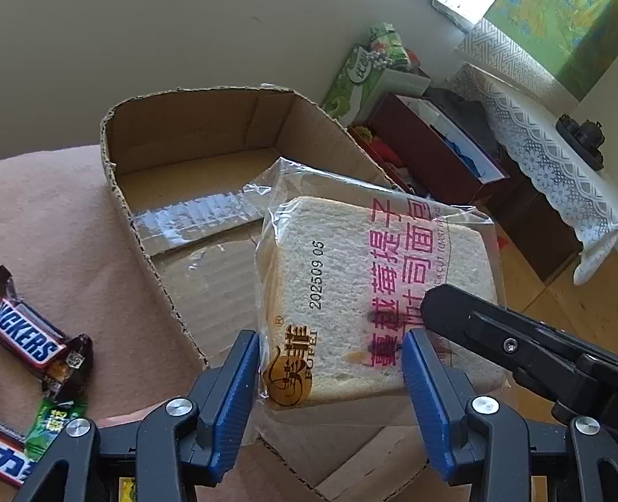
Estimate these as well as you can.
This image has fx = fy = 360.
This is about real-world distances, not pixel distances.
The vector from point (136,434) to point (433,50) has a length of 1061 millimetres.
Point (357,277) is at a depth of 117 millimetres.
Taking depth into account, point (407,466) and point (516,105) are 1059 millimetres apart.
